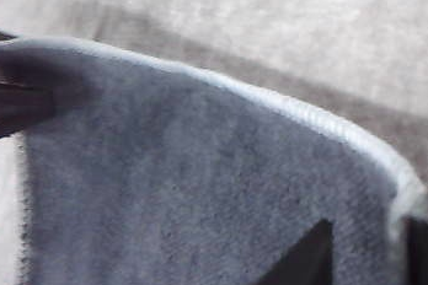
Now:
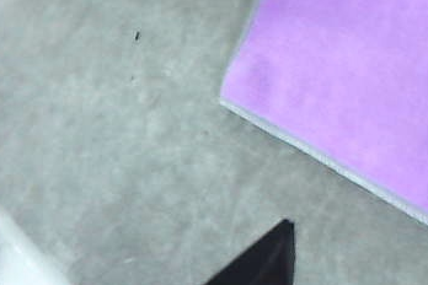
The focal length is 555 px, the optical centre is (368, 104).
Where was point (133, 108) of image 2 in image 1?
out of view
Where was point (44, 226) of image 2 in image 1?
out of view
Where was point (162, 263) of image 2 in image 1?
out of view
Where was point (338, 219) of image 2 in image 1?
out of view
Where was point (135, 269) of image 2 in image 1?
out of view
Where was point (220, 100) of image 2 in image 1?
out of view
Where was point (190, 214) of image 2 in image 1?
out of view
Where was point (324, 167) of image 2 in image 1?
out of view
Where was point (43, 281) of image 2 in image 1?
out of view
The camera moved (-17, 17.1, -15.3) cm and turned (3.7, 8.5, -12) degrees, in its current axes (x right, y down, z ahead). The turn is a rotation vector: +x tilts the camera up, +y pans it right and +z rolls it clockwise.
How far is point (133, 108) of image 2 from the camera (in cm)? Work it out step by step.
In image 1: out of view, so can't triangulate
Estimated depth ≈ 44.0 cm
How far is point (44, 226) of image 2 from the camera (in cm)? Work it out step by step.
In image 1: out of view, so can't triangulate
Estimated depth ≈ 45.1 cm
